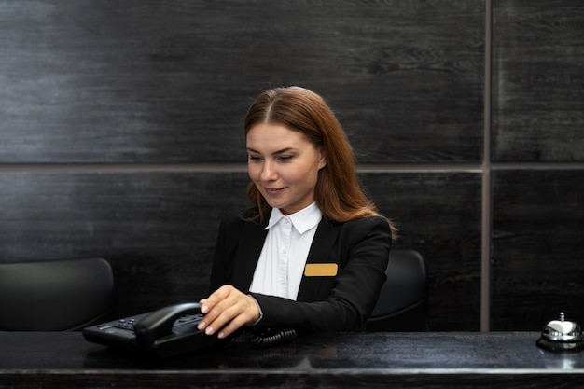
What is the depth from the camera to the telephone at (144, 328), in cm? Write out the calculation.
Edge pixels: (83, 336), (200, 307)
Real size across the view ≈ 21.1 cm
Apparent size = √((200 − 83)² + (336 − 307)²) = 121 px
Focal length ≈ 1320 px
Depth = focal length × real size ÷ apparent size = 1320 × 21.1 ÷ 121 = 230.2 cm
